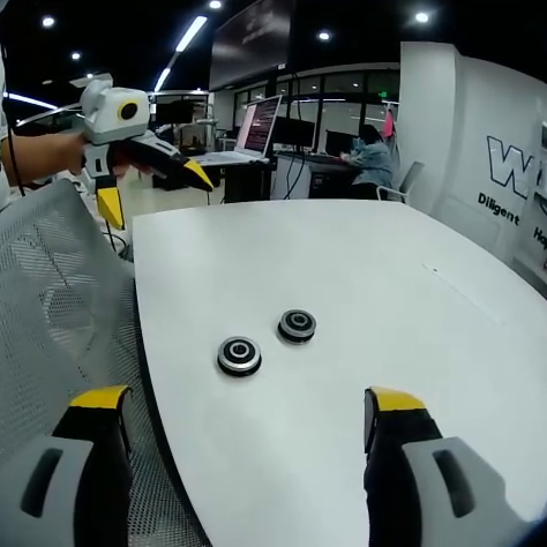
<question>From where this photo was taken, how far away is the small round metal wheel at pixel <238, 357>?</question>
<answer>22.3 centimetres</answer>
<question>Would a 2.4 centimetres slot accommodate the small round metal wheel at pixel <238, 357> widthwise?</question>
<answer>No</answer>
